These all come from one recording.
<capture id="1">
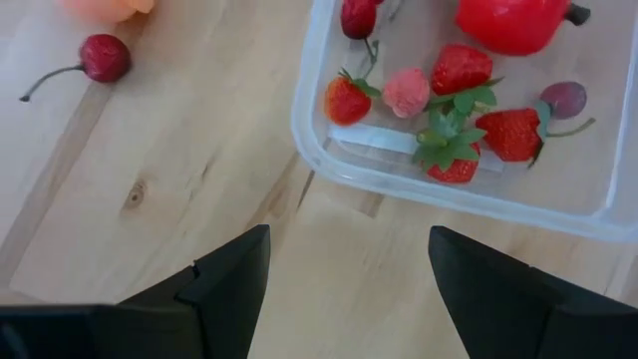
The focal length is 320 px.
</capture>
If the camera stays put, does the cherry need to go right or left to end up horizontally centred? right
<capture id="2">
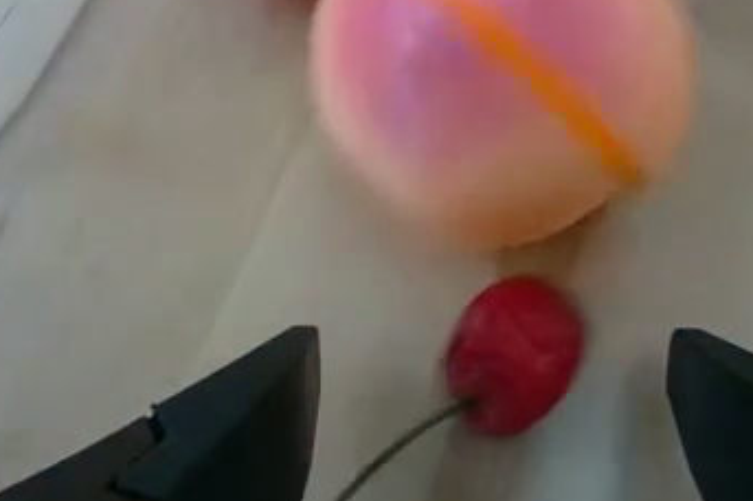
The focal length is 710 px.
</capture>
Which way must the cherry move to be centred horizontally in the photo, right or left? left
